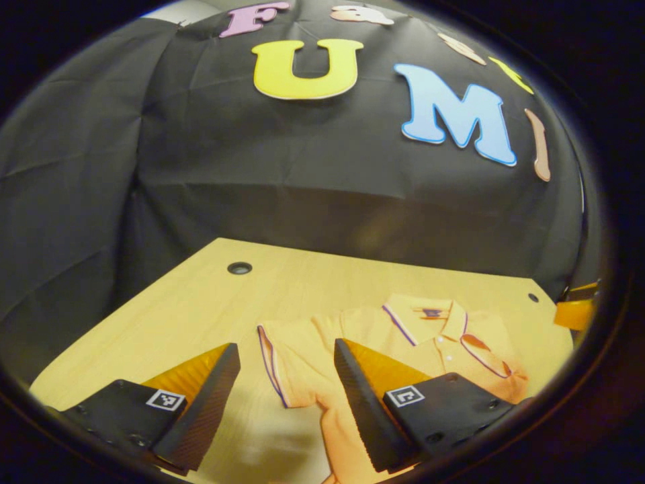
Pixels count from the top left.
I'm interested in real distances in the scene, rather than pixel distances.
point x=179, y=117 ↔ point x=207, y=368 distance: 78.5 centimeters
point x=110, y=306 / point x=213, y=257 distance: 58.1 centimeters
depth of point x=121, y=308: 22.5 centimeters
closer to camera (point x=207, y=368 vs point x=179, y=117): Point x=207, y=368
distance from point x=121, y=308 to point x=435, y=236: 72.1 centimeters
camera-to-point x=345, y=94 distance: 45.4 centimeters
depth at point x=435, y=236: 52.6 centimeters
